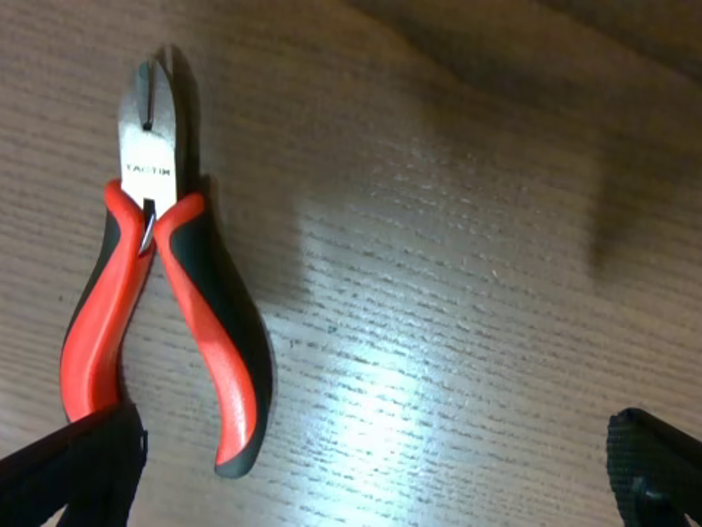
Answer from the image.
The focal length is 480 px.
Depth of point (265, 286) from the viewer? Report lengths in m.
It's about 0.127 metres away.
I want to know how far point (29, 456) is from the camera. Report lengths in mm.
72 millimetres, roughly.
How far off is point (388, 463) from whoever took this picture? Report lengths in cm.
Around 14.5 centimetres.
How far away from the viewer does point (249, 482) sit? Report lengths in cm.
Around 15.3 centimetres.
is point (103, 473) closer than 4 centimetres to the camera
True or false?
False
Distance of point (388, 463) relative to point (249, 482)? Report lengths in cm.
~4.5 centimetres
